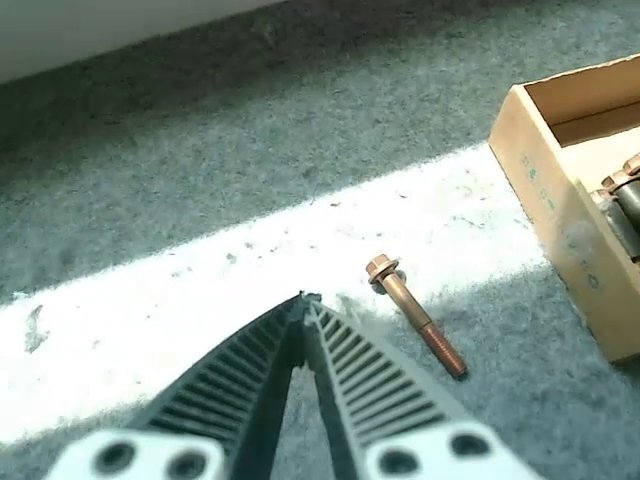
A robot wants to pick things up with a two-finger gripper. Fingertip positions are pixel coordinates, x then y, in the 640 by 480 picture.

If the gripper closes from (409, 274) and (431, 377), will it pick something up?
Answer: No

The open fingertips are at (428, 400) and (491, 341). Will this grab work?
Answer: No

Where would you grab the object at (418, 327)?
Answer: [[368, 333], [456, 294]]

